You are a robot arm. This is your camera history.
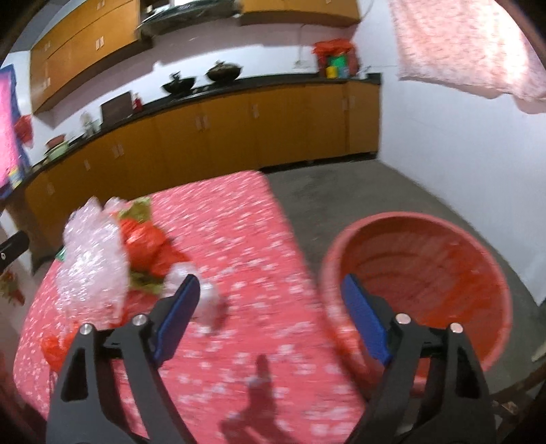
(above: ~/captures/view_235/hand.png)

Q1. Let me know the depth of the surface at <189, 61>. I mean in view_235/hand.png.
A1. roughly 1.43 meters

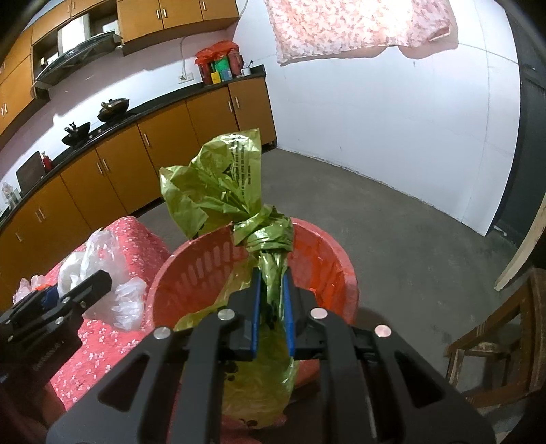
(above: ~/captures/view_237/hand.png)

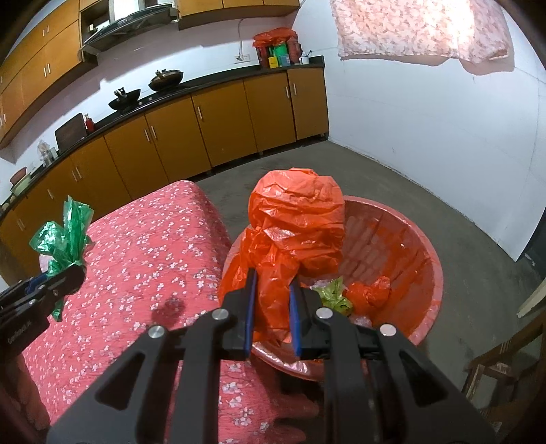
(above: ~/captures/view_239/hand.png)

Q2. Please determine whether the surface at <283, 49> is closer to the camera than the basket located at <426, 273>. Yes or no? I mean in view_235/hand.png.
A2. no

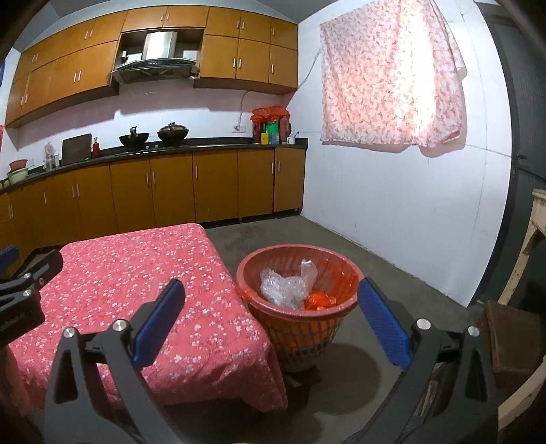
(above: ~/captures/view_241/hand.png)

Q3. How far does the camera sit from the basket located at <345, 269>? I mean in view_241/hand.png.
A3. roughly 0.49 meters

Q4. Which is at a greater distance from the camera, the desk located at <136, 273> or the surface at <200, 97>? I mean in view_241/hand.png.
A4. the surface at <200, 97>

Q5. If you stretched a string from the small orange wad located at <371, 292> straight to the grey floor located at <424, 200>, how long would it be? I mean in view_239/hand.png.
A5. roughly 1.07 meters

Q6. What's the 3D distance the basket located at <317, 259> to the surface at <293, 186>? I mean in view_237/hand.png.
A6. roughly 1.11 meters

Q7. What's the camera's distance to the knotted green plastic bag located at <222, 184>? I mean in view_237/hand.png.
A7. roughly 0.11 meters

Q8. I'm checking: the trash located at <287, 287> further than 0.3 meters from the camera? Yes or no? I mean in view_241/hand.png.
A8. yes

